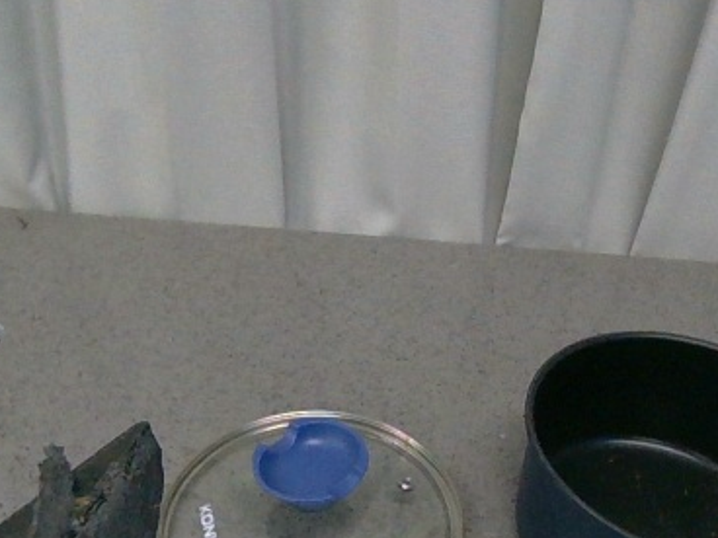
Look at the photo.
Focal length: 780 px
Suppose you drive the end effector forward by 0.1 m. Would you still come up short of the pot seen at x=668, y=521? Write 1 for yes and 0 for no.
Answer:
1
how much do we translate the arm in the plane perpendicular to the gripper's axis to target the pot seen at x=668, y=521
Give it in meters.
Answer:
right: 0.142 m and down: 0.268 m
